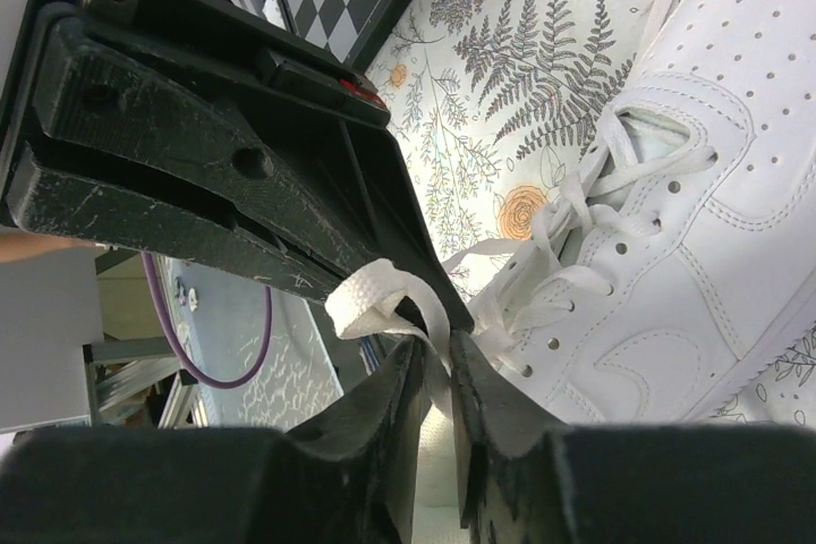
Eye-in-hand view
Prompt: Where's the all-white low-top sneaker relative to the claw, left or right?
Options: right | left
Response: right

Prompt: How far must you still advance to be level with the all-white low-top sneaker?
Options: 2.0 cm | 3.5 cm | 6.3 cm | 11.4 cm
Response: 3.5 cm

